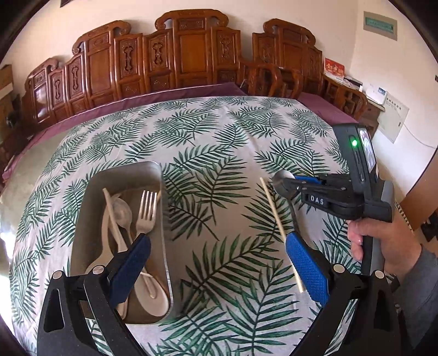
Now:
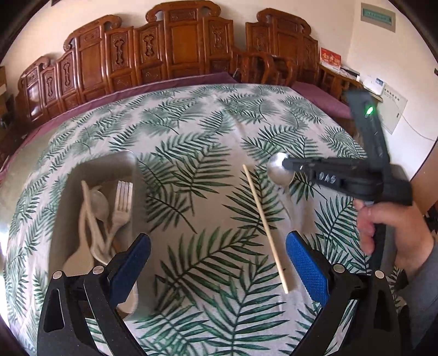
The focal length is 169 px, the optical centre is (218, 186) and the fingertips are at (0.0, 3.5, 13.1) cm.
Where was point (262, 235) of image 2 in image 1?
[277, 241]
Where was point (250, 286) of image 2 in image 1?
[268, 287]
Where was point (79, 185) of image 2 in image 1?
[101, 193]
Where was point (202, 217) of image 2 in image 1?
[223, 226]
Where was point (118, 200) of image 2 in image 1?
[142, 209]
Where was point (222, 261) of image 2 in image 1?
[243, 265]
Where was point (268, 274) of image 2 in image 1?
[284, 276]
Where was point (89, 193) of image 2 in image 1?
[111, 200]
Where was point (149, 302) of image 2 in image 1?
[175, 305]
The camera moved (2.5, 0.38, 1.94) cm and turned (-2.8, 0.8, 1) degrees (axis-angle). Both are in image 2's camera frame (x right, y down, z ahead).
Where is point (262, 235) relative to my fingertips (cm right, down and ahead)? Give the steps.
Match in image 1: (277, 241)
Lens distortion: too large to triangulate
Estimated depth ≈ 19.4 cm
Right of the camera ≈ 5.3 cm
Down from the camera ≈ 5.9 cm
Offset = (right, down, depth) − fingertips = (5.3, 5.9, 19.4) − (0.0, 3.5, 13.1) = (5.3, 2.4, 6.3) cm
Between the fingers? no
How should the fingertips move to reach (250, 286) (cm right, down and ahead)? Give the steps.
Match in image 1: (268, 287)
Lens distortion: too large to triangulate
Estimated depth ≈ 15.5 cm
Right of the camera ≈ 3.4 cm
Down from the camera ≈ 10.7 cm
Offset = (right, down, depth) − fingertips = (3.4, 10.7, 15.5) − (0.0, 3.5, 13.1) = (3.4, 7.2, 2.4) cm
Between the fingers? no
